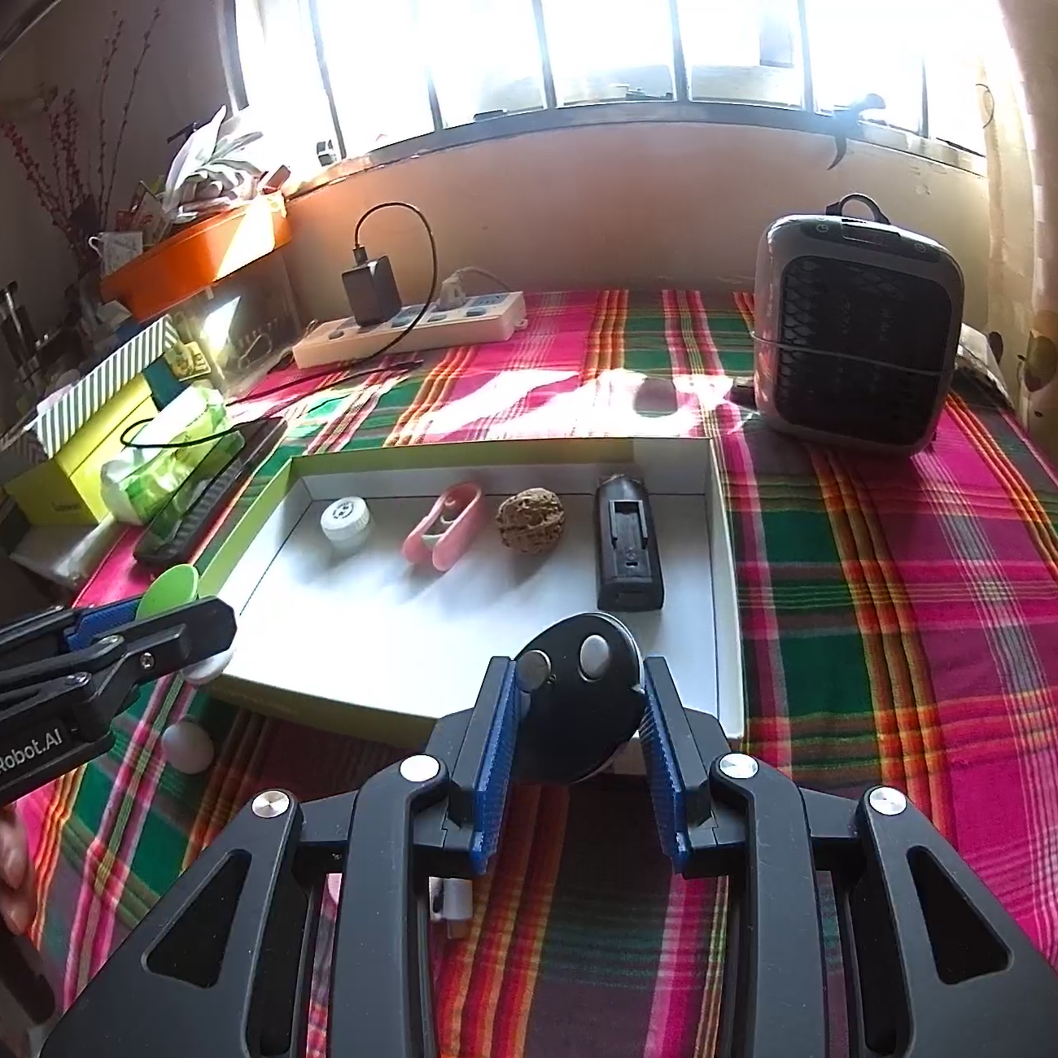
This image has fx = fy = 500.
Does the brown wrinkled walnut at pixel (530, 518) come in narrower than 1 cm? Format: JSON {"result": false}
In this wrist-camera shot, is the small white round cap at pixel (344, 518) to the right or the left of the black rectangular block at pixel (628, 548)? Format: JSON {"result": "left"}
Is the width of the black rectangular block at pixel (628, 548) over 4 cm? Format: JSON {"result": false}
